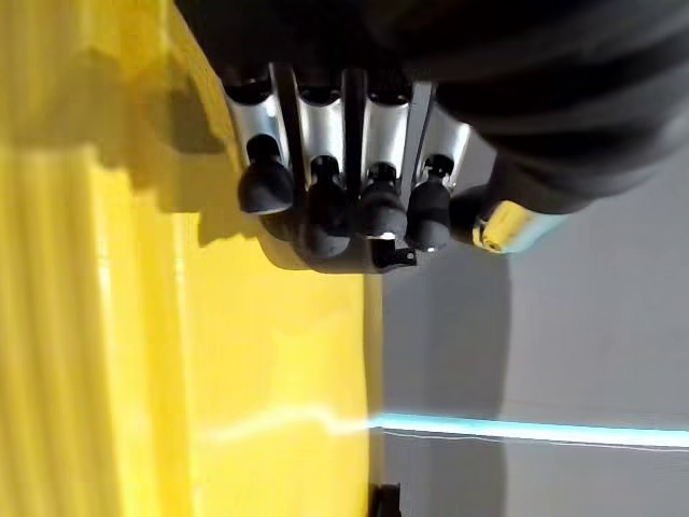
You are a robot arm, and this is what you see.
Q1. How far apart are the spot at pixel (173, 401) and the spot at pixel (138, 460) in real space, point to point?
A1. 18 millimeters

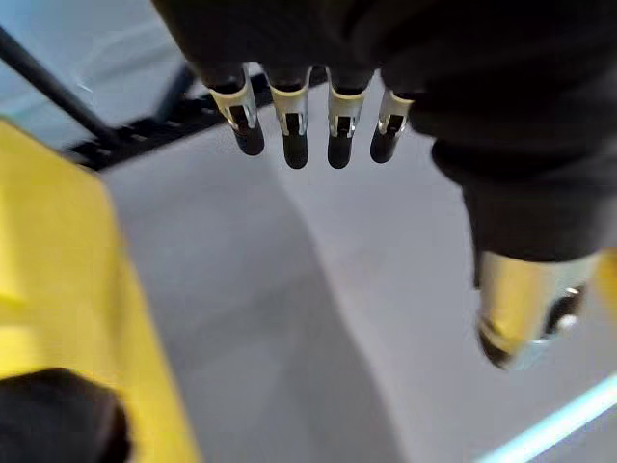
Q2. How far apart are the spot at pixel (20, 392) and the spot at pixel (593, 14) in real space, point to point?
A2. 305 millimeters

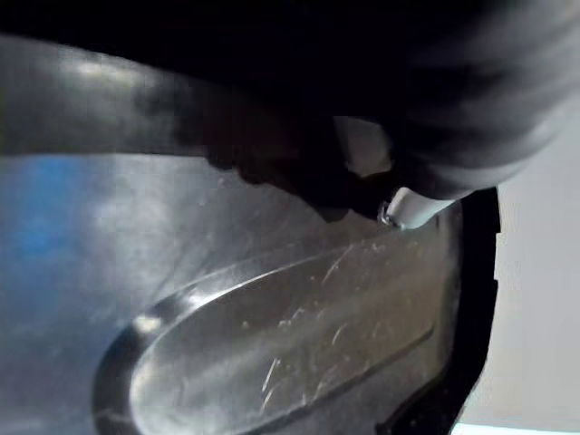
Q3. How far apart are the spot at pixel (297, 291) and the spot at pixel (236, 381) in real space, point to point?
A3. 34 millimeters

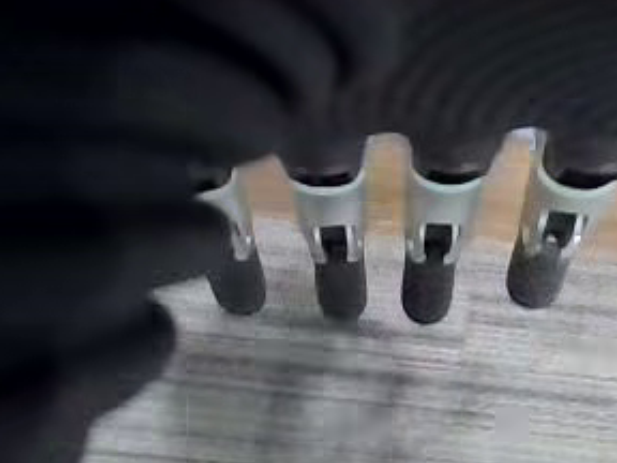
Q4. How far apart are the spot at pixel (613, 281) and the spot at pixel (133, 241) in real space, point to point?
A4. 638 millimeters

